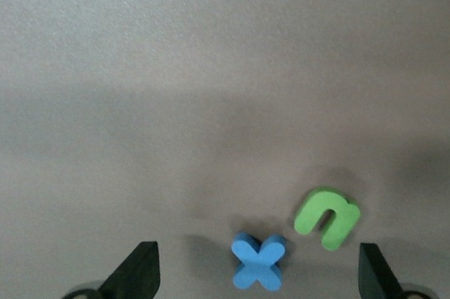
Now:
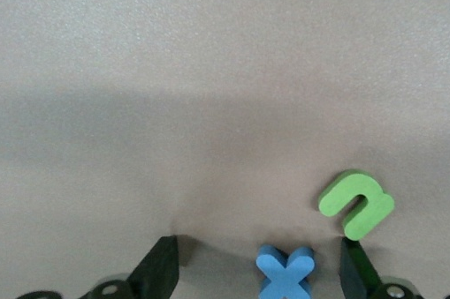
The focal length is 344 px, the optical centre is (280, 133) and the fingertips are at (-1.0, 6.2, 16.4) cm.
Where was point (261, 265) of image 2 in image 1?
[236, 251]
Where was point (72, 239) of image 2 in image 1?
[58, 224]
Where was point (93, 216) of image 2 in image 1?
[80, 203]
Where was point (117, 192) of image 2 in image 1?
[103, 181]
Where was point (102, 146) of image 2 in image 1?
[89, 137]
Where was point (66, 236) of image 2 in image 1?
[53, 221]
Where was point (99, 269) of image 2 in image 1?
[84, 253]
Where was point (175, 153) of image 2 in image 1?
[159, 146]
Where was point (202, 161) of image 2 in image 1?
[184, 154]
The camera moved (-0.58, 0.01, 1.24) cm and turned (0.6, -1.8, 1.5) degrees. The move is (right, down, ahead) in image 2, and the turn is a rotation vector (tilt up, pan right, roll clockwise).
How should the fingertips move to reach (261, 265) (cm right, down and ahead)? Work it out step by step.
Match in image 1: (236, 251)
Lens distortion: small
With the camera's turn undone = (236, 251) rotated by (-0.6, 1.8, -1.5) degrees = (250, 256)
Shift in x = 250 − 261 = -11 px
Pixels from centre = 250 − 280 = -30 px
Depth = (focal length × move right − pixels from centre × move ahead) / shift = (344 × (-0.58) − (-30) × 1.24) / (-11) = (-199.52 − (-37.2)) / (-11) = -162.32 / (-11) = 14.8 cm
Right of the camera = (x − centre x) × depth / focal length = (261 − 280) × 14.8 / 344 = -0.8 cm
Down from the camera = (y − centre y) × depth / focal length = (265 − 133) × 14.8 / 344 = 5.7 cm
Offset = (right, down, depth) − fingertips = (-0.8, 5.7, 14.8) − (-1.0, 6.2, 16.4) = (0.2, -0.5, -1.6) cm
If I closed now, would that point be between the fingertips? yes
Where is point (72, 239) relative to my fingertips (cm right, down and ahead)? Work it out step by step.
Match in image 1: (58, 224)
Lens distortion: small
With the camera's turn undone = (58, 224) rotated by (-0.6, 1.8, -1.5) degrees = (75, 232)
Shift in y = 232 − 239 = -7 px, too small to triangulate
Estimated depth ≈ 15.5 cm
Right of the camera ≈ -9.5 cm
Down from the camera ≈ 4.9 cm
Offset = (right, down, depth) − fingertips = (-9.5, 4.9, 15.5) − (-1.0, 6.2, 16.4) = (-8.5, -1.3, -0.9) cm
If I closed now, would that point be between the fingertips? no
